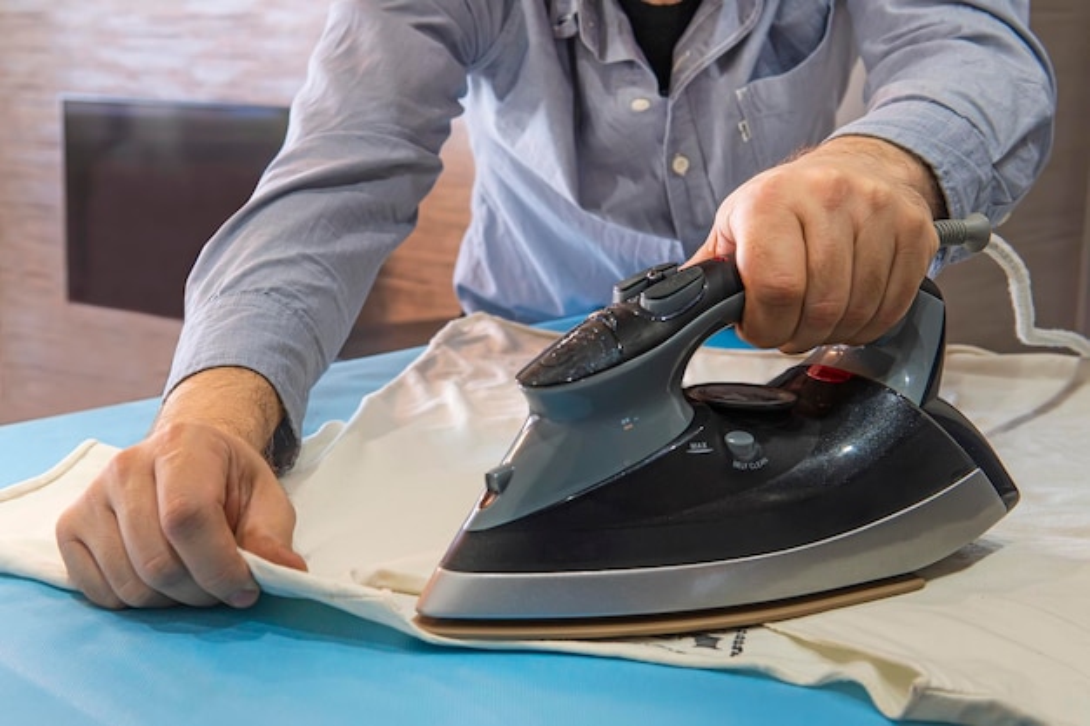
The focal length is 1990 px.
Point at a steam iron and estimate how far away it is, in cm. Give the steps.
Position in the image: (716, 470)
Endpoints: (439, 564), (962, 418)
Span in pixels = sqrt((962 - 439)^2 + (564 - 418)^2) = 543 px
Actual span: about 24.5 cm
Depth = focal length * actual span / span in pixels = 1990 * 24.5 / 543 = 89.8 cm
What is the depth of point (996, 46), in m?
1.20
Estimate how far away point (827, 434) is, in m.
0.94
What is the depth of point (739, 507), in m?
0.90
